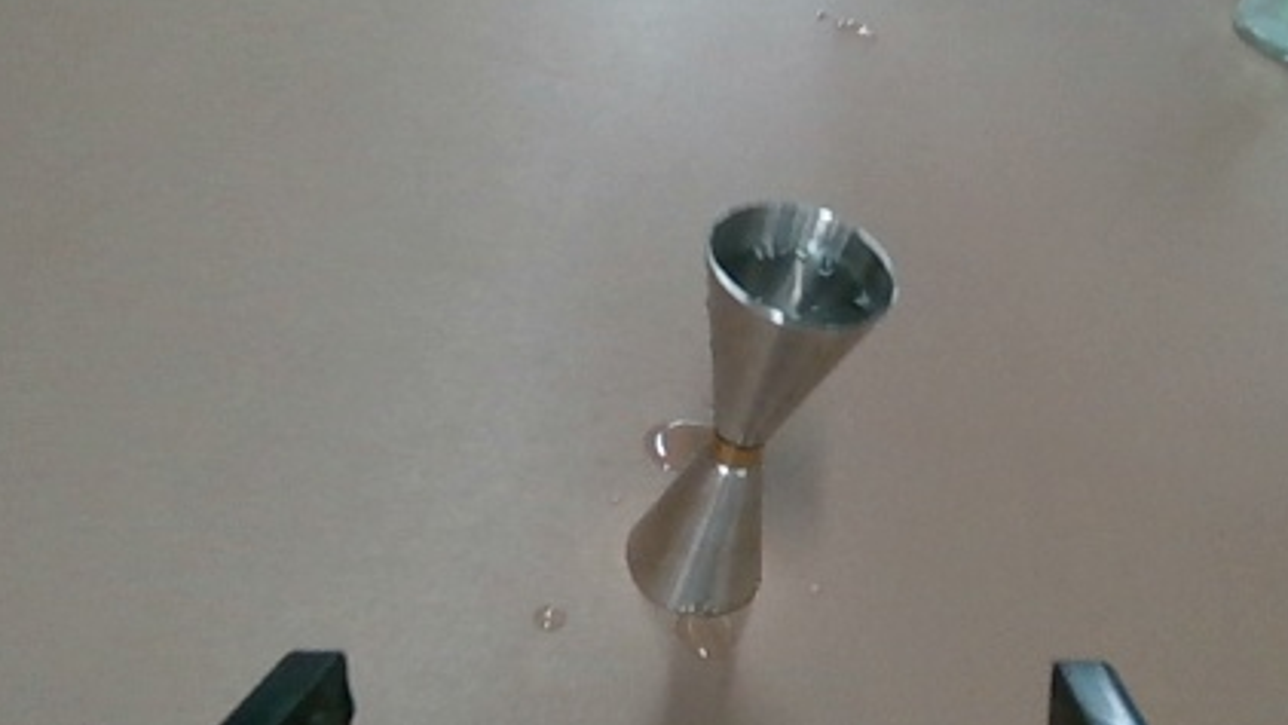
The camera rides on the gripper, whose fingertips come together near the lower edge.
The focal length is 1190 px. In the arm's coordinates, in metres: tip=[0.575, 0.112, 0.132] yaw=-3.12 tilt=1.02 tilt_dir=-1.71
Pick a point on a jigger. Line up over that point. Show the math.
Jigger: at (760, 411)
Spot straight below the gripper: below the image
Offset right in the image ≈ 0.023 m
Offset up in the image ≈ 0.128 m
Image right, in the arm's axes = (cos(yaw), sin(yaw)) = (cos(-3.12), sin(-3.12)) = (-1.000, -0.022)
Image up, in the arm's axes = (-sin(yaw), cos(yaw)) = (0.022, -1.000)
Move = offset right × image right + offset up × image up = 0.023 × (-1.000, -0.022) + 0.128 × (0.022, -1.000) = (-0.020, -0.129) m
Target = tip + move = (0.575, 0.112) + (-0.020, -0.129) = (0.555, -0.017) m
Distance to move = √((-0.020)² + (-0.129)²) = 0.131 m
Already lined up (within 0.02 m)? 0.131 ≥ 0.02, so no
